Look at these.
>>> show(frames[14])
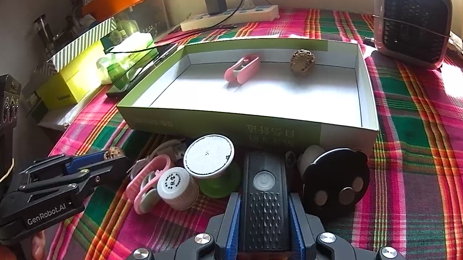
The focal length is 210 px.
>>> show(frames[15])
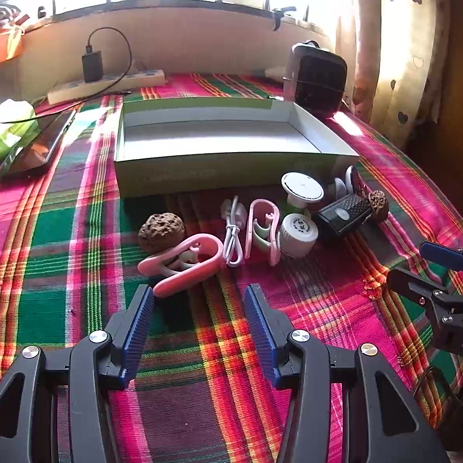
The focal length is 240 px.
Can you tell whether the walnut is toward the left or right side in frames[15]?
left
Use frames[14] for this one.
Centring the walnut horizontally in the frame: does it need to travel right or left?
left
